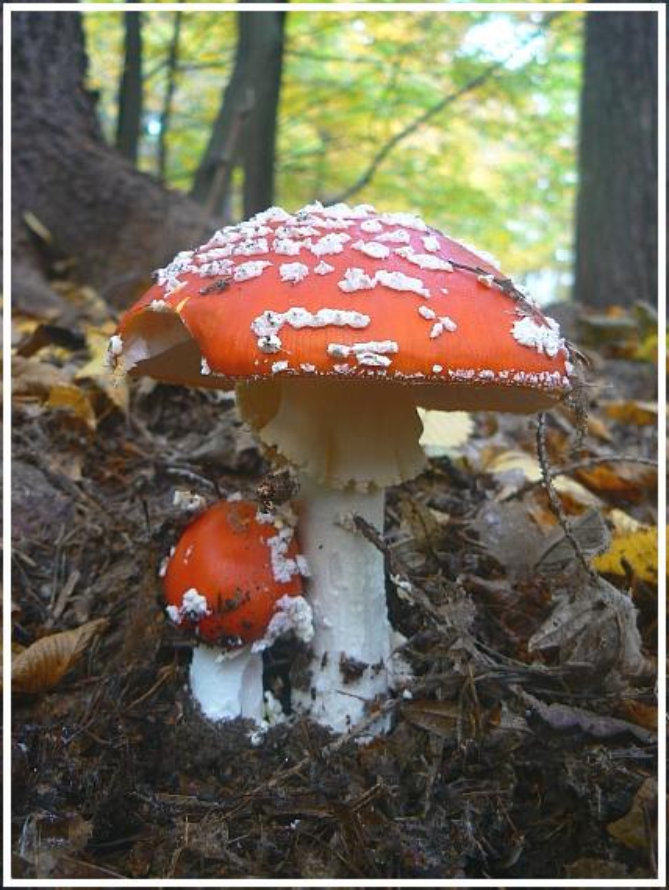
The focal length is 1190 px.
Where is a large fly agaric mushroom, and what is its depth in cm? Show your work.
Pixel: (344, 383)
Endpoints: (321, 205), (363, 711)
Apparent size = √((363 − 321)² + (711 − 205)²) = 508 px
Actual size ≈ 13.9 cm
Distance from the camera = focal length × actual size / apparent size = 1190 × 13.9 / 508 = 32.6 cm
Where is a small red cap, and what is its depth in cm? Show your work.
Pixel: (230, 573)
Endpoints: (196, 631), (268, 517)
Apparent size = √((268 − 196)² + (631 − 517)²) = 135 px
Actual size ≈ 4.0 cm
Distance from the camera = focal length × actual size / apparent size = 1190 × 4.0 / 135 = 35.3 cm
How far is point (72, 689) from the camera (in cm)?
36.6
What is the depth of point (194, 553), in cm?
35.0
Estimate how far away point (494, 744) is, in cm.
34.6
